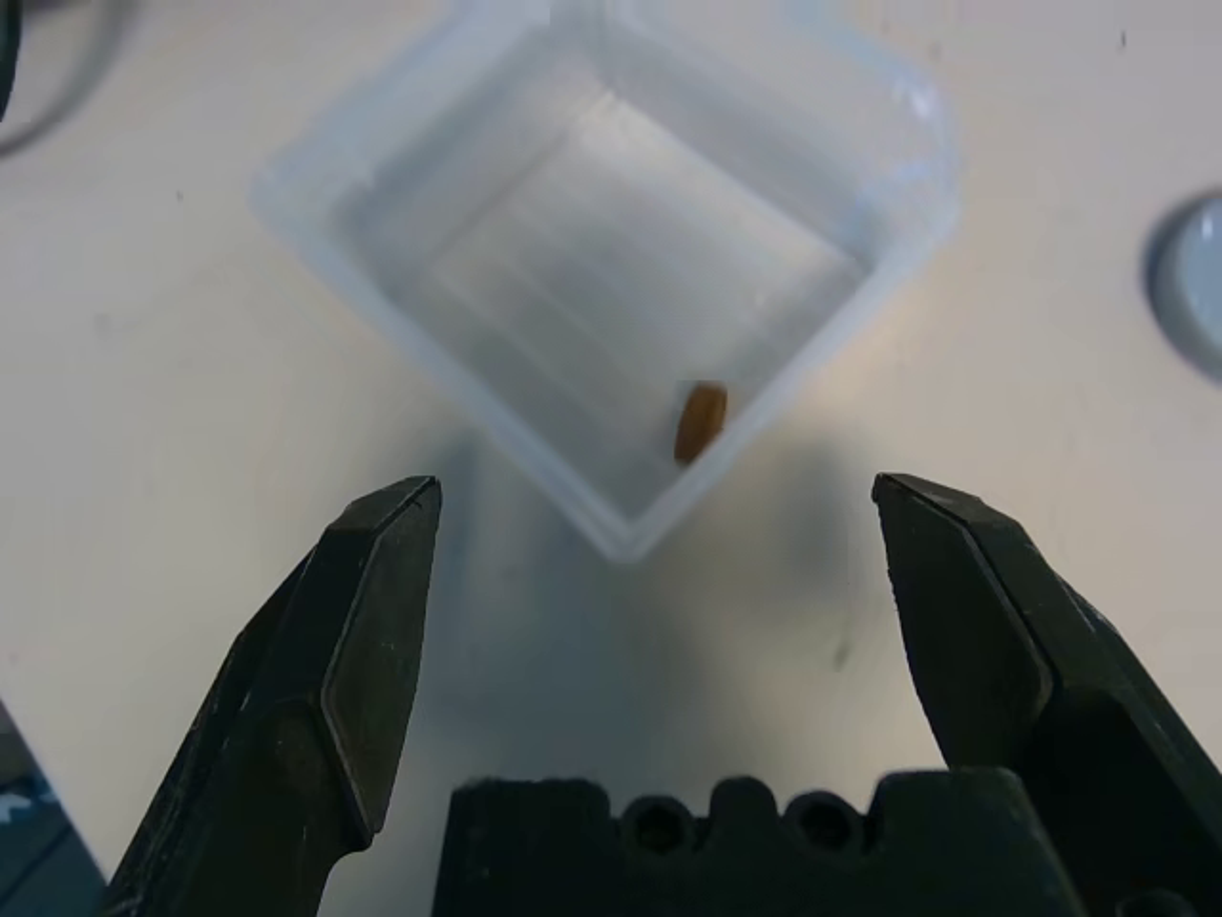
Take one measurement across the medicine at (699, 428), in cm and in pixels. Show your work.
Real size ≈ 1.9 cm
Opposite edges: (690, 463), (712, 382)
Size in the image = √((712 - 690)² + (463 - 382)²) = 84 px
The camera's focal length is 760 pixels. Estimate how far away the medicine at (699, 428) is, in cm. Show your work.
Distance from the camera = focal length · real size / size in the image = 760 · 1.9 / 84 = 17.2 cm
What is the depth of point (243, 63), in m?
0.239
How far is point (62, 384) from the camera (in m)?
0.203
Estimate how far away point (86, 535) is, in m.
0.184
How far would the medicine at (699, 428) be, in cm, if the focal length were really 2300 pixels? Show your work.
Distance from the camera = focal length · real size / size in the image = 2300 · 1.9 / 84 = 52.0 cm
